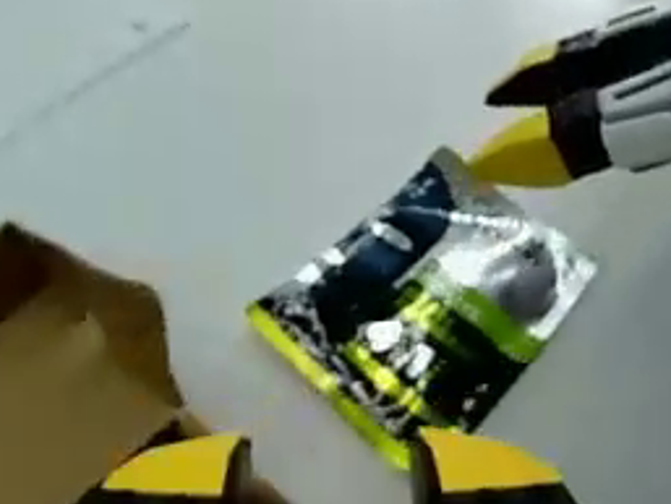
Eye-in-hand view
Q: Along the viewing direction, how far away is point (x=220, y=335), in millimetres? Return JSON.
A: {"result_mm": 269}
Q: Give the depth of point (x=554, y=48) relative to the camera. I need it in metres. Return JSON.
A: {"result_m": 0.240}
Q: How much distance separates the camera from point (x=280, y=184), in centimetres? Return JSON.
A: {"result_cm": 32.6}
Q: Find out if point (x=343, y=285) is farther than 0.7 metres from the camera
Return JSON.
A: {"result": false}
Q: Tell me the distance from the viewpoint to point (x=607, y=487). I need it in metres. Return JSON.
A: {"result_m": 0.219}
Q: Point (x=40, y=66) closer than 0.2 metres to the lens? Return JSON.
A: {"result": false}
